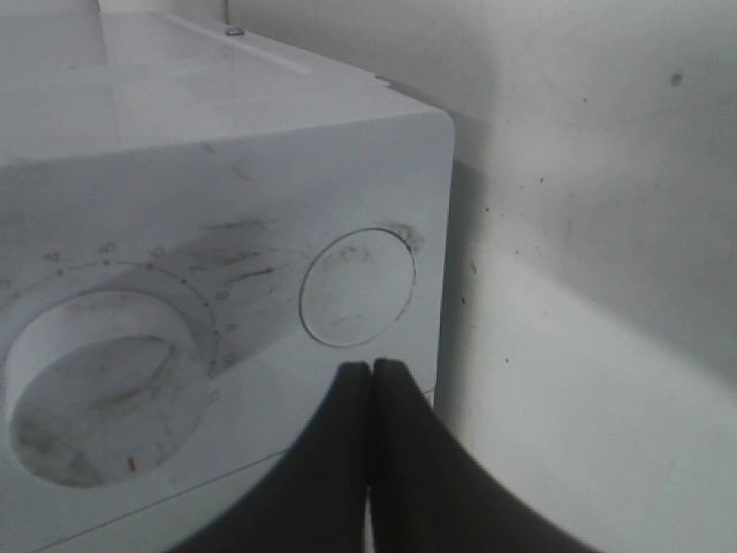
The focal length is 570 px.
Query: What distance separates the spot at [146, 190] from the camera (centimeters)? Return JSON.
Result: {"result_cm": 11.6}
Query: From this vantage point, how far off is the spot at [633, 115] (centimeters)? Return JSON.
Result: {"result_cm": 12.4}
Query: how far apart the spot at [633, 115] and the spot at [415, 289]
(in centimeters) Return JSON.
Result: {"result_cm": 7.1}
